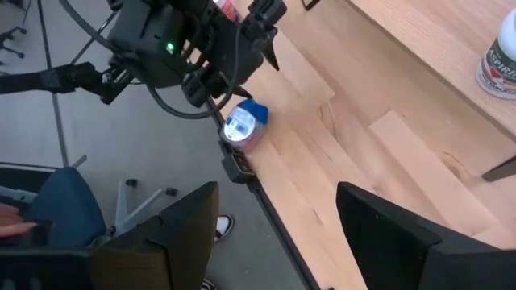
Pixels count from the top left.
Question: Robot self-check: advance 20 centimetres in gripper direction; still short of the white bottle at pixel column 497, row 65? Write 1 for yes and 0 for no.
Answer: 0

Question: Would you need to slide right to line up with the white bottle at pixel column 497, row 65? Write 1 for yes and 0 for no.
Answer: 1

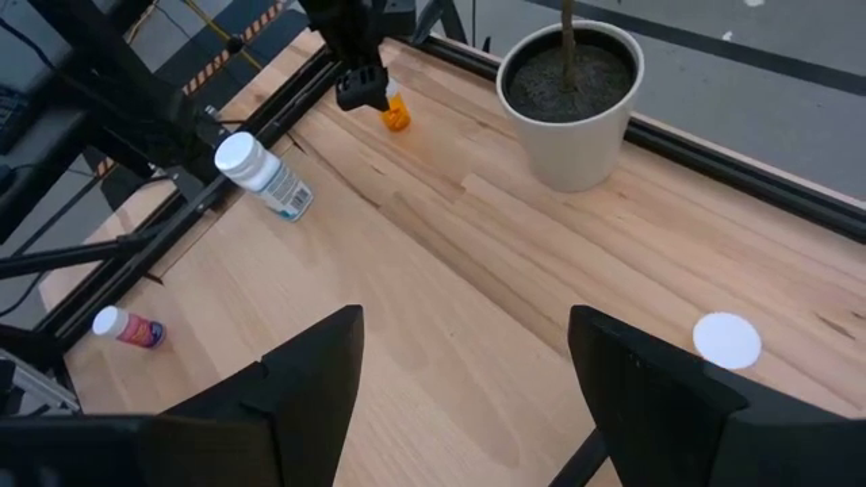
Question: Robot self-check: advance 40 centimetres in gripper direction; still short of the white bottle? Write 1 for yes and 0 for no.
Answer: 0

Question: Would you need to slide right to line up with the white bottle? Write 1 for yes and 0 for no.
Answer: 0

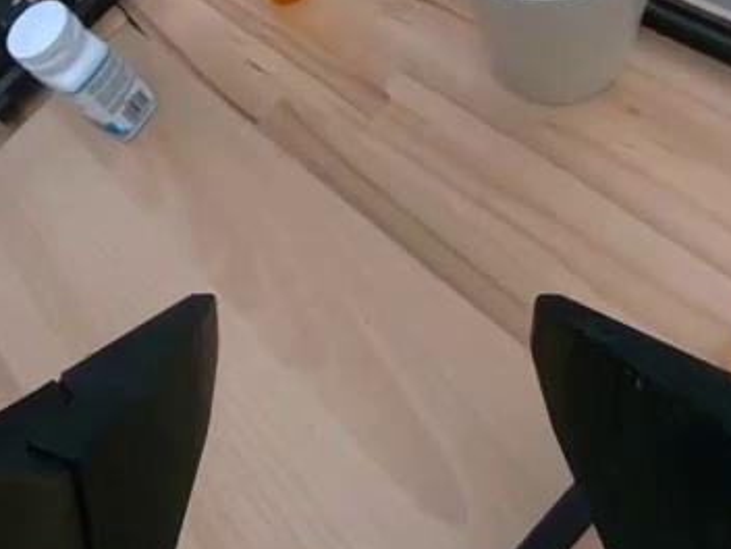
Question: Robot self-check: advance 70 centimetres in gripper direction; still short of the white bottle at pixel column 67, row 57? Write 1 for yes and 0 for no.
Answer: 0

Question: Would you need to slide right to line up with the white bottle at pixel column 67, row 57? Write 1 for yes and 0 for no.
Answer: 0

